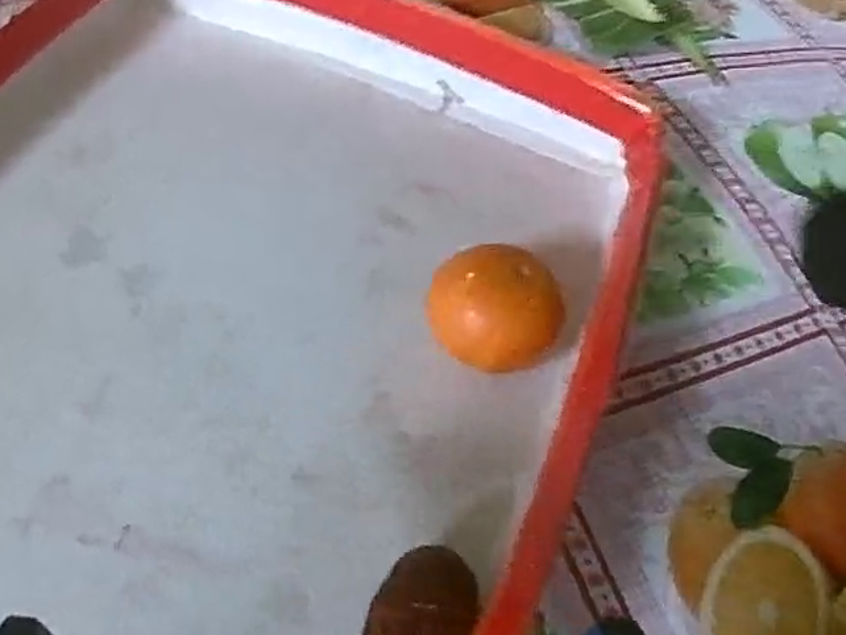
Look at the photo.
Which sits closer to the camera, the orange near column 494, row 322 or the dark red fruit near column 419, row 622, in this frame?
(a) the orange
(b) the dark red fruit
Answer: b
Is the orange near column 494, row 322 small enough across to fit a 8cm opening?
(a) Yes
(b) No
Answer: a
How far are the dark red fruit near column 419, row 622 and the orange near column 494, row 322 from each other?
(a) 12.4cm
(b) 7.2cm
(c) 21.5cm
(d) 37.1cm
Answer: b
